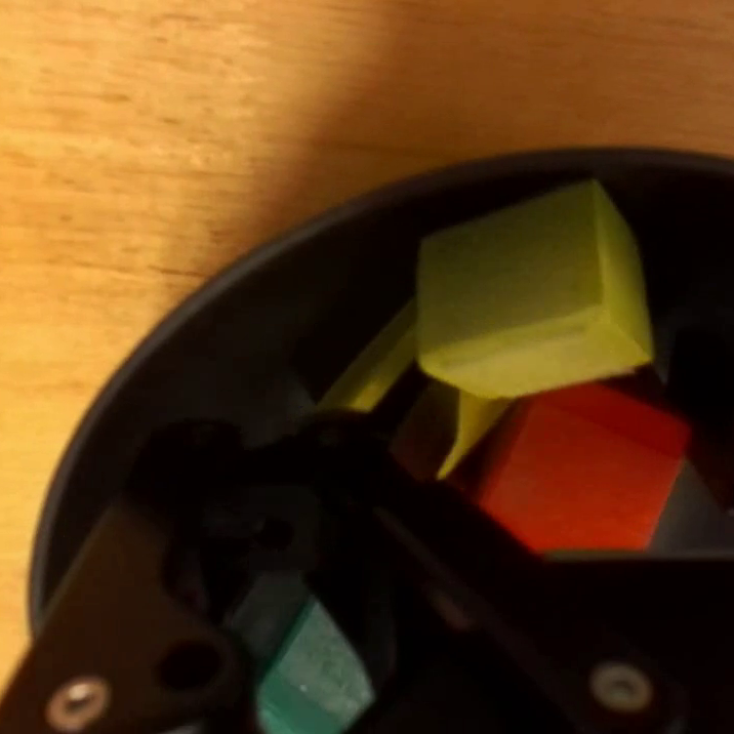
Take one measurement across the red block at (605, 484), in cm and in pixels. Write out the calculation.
Real span ≈ 3.9 cm
Endpoints: (512, 407), (656, 526)
Span in the image = √((656 - 512)² + (526 - 407)²) = 187 px
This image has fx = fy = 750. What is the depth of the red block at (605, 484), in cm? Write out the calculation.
Depth = focal length · real span / span in the image = 750 · 3.9 / 187 = 15.6 cm
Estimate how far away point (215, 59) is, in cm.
14.6
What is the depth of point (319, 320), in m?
0.155
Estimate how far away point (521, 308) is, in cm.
12.1
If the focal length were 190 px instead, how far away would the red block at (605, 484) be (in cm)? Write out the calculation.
Depth = focal length · real span / span in the image = 190 · 3.9 / 187 = 4.0 cm
